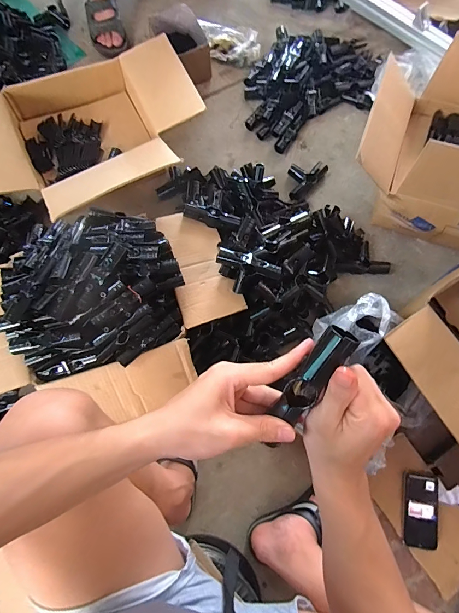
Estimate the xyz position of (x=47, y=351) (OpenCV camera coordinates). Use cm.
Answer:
(-35.0, 8.7, 63.1)

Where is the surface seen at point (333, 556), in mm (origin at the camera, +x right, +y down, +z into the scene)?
(103, 248, 326)

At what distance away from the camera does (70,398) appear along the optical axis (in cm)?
38.9

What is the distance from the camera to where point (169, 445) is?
10.85 inches

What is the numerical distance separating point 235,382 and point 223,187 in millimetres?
664

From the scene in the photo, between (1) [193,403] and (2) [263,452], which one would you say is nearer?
(1) [193,403]

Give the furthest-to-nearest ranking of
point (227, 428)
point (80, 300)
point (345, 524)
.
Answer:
point (80, 300) > point (345, 524) > point (227, 428)

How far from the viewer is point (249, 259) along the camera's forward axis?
0.67m

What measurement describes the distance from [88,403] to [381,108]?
83.4 cm

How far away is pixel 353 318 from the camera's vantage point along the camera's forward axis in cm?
69.6

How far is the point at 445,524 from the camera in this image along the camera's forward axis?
0.70 m

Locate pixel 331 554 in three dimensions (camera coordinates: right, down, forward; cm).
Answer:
(10.2, 24.6, 32.7)

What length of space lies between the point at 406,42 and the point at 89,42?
1033 mm

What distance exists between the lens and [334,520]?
0.32 metres

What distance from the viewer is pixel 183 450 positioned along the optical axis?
0.28 meters

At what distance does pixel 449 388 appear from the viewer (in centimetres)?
64.0

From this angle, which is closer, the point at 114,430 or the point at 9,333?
the point at 114,430

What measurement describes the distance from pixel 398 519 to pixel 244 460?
1.111 ft

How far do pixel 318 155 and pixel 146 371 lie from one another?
0.77 metres

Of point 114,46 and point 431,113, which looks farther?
point 114,46

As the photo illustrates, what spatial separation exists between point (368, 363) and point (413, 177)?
43.7cm

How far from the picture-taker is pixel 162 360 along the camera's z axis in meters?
0.66

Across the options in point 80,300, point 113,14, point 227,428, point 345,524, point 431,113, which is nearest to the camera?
point 227,428
